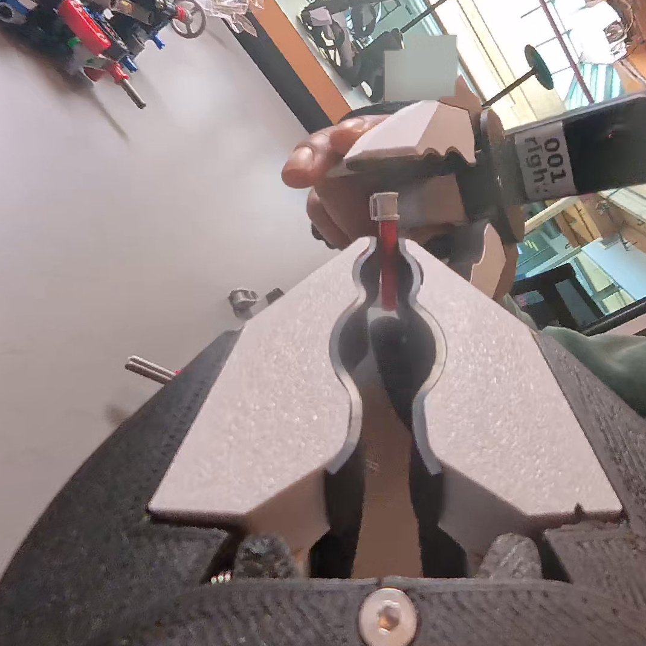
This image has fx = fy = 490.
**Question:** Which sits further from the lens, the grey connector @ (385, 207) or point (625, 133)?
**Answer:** Point (625, 133)

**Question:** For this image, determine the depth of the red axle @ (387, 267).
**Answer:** 0.128 m

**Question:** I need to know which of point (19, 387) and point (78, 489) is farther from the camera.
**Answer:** Point (19, 387)

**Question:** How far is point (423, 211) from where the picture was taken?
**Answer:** 0.240 m

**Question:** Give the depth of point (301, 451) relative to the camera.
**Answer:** 0.075 m

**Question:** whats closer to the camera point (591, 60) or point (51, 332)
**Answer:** Point (51, 332)

